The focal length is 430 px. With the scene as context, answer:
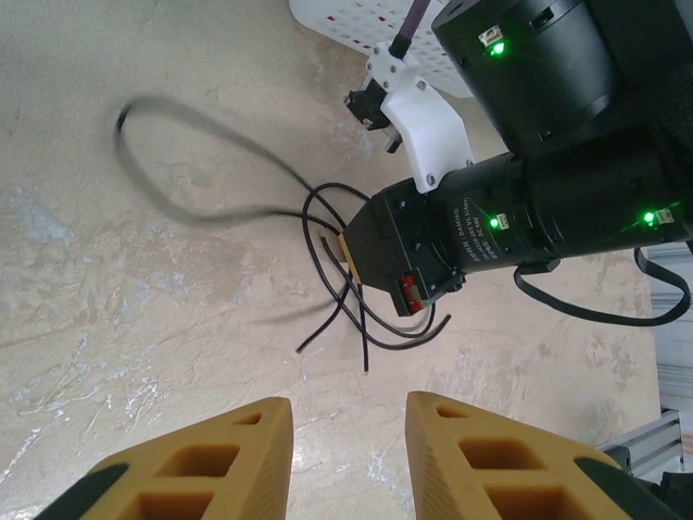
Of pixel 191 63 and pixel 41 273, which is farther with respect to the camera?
pixel 191 63

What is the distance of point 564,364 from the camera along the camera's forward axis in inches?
19.25

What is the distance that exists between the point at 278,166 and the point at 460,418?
24.1 centimetres

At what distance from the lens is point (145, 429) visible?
0.23 meters

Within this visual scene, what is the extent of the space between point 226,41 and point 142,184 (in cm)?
11.3

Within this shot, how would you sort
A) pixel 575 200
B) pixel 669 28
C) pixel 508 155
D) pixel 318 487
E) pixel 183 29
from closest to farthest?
pixel 669 28 < pixel 575 200 < pixel 508 155 < pixel 183 29 < pixel 318 487

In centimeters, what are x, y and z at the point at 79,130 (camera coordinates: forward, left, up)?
(22.0, 14.1, 6.9)

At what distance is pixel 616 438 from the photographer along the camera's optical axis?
0.55 metres

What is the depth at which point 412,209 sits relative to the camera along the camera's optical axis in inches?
8.62

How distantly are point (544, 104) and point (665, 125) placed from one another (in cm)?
3.7

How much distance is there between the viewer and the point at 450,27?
14.4 cm

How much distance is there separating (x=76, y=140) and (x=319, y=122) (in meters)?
0.16

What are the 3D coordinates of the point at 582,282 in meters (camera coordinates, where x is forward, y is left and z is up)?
(0.532, -0.297, -0.028)

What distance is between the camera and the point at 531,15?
128 millimetres

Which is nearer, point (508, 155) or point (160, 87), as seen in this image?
point (508, 155)

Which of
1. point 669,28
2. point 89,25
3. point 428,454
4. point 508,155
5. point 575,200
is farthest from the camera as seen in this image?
point 89,25

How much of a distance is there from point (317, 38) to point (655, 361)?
2.221ft

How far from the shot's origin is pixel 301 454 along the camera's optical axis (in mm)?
281

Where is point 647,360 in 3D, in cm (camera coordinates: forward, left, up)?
(63.1, -45.0, -15.0)

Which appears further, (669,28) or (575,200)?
(575,200)

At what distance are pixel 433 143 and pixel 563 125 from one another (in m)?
0.08

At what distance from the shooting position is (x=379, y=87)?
8.61 inches

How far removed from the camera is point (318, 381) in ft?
0.96
